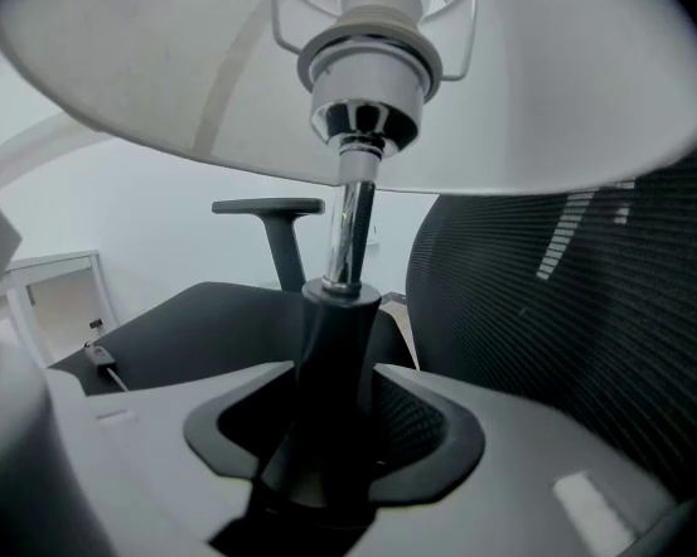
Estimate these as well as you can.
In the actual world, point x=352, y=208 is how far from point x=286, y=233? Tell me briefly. Close to 11.6 inches.
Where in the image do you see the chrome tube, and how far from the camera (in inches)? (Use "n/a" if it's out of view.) x=356, y=226, 3.2 inches
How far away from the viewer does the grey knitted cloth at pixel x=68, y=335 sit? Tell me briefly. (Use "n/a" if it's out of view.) n/a
